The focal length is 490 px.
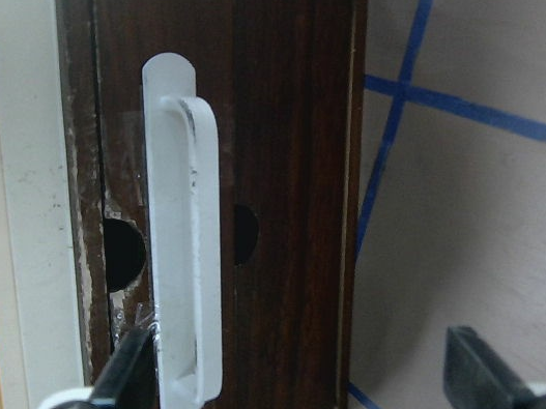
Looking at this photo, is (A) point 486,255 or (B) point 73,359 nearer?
(B) point 73,359

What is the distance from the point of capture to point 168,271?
25.5cm

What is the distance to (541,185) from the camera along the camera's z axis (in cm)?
26.5

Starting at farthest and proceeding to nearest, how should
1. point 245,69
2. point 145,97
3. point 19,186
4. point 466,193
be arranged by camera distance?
1. point 466,193
2. point 245,69
3. point 145,97
4. point 19,186

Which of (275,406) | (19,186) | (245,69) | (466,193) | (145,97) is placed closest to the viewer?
(19,186)

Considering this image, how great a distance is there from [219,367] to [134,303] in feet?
0.18

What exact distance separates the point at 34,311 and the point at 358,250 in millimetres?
226

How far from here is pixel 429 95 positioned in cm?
30.8

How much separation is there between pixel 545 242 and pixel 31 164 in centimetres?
26.4

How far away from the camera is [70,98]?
0.708 ft

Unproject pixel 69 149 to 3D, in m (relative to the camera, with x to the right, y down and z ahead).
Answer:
(-0.093, -0.025, 0.221)

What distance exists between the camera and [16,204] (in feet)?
0.70

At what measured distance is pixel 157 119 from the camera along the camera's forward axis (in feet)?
0.78

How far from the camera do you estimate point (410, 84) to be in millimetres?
316

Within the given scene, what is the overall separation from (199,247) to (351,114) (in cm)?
16.4

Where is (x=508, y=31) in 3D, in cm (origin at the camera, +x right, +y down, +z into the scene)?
(12.8, -9.4, 26.8)

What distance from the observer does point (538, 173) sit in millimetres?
265

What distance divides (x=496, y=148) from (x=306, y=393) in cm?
21.6

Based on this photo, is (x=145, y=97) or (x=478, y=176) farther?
(x=478, y=176)

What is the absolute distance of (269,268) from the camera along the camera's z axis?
313mm

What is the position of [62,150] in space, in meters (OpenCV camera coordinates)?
(-0.097, -0.025, 0.223)

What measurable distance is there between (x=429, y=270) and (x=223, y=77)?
0.18 meters

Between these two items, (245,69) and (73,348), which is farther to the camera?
(245,69)
